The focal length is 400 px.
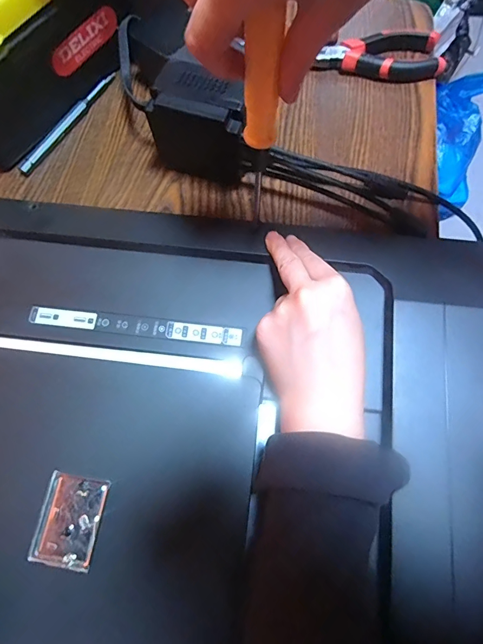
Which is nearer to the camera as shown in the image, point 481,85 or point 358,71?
point 358,71

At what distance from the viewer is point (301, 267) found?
27.1 centimetres

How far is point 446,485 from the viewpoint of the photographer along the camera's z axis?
249 millimetres

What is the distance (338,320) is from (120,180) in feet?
0.811

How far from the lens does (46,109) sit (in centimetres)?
37.7

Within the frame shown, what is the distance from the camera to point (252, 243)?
31.1 cm

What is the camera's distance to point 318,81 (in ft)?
1.303

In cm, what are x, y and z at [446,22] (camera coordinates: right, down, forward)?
(55.4, -81.0, 106.9)

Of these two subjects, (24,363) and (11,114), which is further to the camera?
(11,114)

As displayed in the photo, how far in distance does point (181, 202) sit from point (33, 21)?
6.68 inches

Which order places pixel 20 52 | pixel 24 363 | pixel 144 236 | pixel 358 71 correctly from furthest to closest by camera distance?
1. pixel 358 71
2. pixel 20 52
3. pixel 144 236
4. pixel 24 363

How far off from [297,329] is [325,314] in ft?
0.066

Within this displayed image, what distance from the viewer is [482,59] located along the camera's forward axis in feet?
4.344

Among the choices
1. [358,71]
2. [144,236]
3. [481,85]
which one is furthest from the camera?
[481,85]

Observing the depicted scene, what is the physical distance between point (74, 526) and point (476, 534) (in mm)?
244

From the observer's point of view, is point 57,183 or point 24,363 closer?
point 24,363

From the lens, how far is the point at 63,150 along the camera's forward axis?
0.378 meters

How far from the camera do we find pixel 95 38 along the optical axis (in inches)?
14.17

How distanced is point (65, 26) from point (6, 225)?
8.71 inches

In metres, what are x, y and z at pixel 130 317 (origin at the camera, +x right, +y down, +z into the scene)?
(-0.085, -0.004, 0.301)

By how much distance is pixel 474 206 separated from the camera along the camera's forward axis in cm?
112.0

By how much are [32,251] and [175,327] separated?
0.435ft

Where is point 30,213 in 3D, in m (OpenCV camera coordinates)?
(-0.175, -0.090, 0.328)
